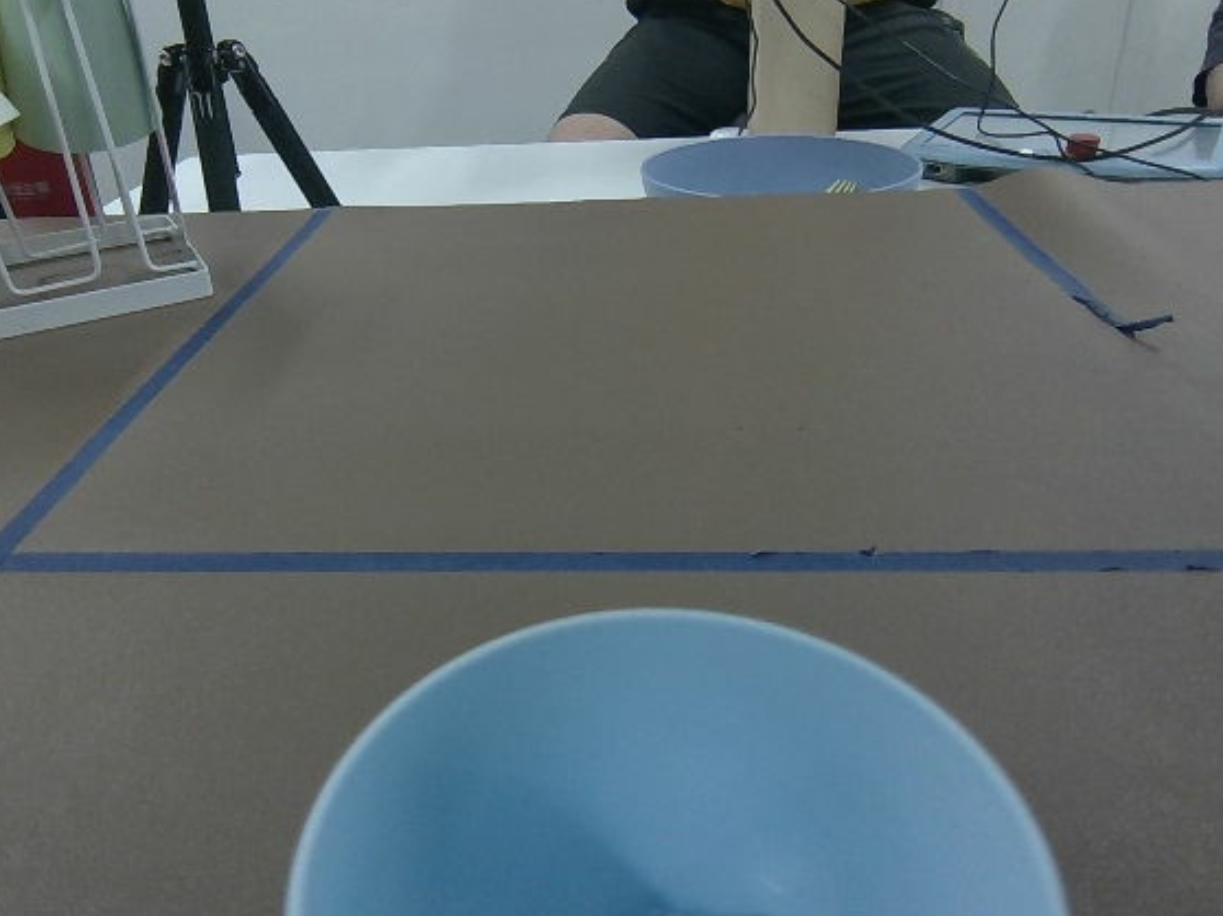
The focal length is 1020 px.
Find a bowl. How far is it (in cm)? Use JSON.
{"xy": [601, 772], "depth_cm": 14.4}
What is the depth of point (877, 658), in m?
0.257
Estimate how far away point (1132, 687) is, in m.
0.243
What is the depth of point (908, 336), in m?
0.433
